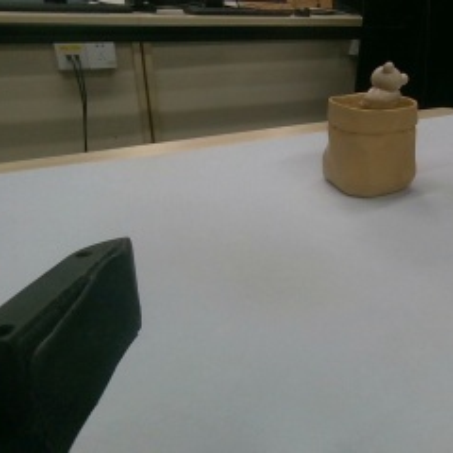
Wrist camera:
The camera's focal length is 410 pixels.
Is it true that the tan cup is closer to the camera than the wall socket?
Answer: Yes.
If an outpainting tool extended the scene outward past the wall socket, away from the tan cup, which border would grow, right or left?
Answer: Left.
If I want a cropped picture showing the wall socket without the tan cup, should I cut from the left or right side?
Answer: Right.
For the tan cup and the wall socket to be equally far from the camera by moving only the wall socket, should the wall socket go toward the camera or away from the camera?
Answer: Toward the camera.
